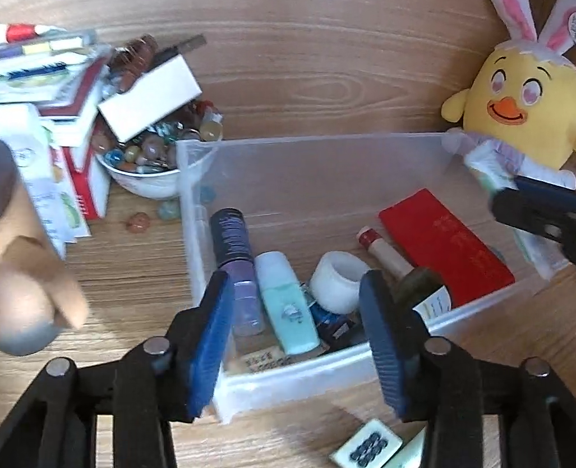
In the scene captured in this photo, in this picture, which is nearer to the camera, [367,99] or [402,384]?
[402,384]

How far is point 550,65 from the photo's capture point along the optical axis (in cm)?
24.7

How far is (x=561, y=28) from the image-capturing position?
24.5 cm

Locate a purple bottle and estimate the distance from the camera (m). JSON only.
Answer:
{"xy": [234, 263], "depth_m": 0.220}

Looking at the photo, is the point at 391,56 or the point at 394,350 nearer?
the point at 394,350

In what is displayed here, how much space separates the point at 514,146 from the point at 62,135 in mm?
389

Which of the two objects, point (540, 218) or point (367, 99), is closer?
point (540, 218)

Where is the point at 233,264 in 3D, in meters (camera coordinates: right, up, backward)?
(-0.035, -0.019, -0.219)

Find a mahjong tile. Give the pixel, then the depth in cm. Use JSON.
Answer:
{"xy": [366, 445], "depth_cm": 16.0}

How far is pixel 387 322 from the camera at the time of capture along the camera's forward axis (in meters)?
0.090

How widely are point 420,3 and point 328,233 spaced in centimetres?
25.7

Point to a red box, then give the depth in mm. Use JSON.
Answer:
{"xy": [447, 246], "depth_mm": 251}

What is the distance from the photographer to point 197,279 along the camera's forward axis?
0.489 ft

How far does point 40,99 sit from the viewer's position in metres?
0.139

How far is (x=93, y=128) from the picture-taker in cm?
23.3

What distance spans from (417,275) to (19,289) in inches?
9.14

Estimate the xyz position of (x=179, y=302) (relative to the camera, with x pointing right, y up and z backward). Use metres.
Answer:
(-0.073, -0.048, -0.225)

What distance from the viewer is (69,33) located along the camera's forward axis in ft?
0.657

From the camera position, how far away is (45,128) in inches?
6.76

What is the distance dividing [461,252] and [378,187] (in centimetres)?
9.7

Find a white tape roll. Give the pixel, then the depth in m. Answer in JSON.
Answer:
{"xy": [339, 280], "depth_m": 0.209}

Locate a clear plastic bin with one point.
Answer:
(327,159)

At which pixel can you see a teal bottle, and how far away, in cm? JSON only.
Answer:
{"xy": [288, 305], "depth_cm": 20.6}
